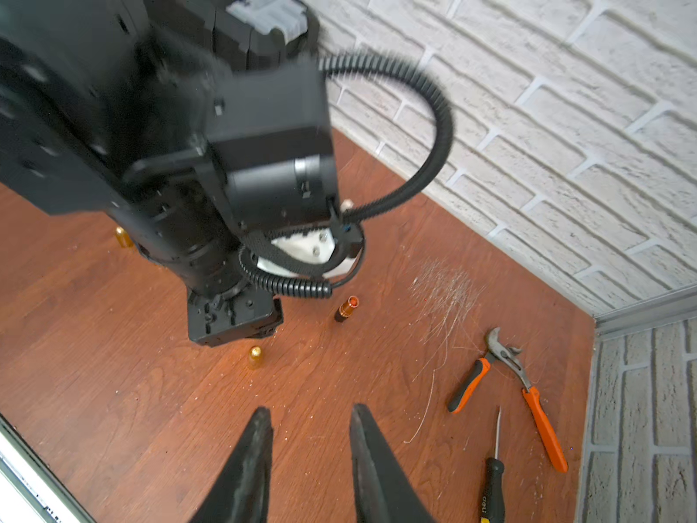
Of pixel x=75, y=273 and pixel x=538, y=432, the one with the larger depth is pixel x=538, y=432.
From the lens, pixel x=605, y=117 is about 480 mm away.
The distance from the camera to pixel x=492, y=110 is 543 mm.
